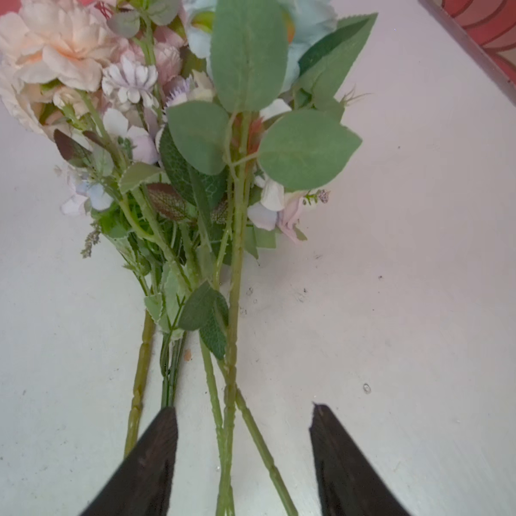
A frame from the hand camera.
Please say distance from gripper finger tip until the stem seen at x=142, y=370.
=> roughly 14.0 centimetres
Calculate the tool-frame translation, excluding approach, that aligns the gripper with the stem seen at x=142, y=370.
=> left 7.2 centimetres, then down 7.6 centimetres
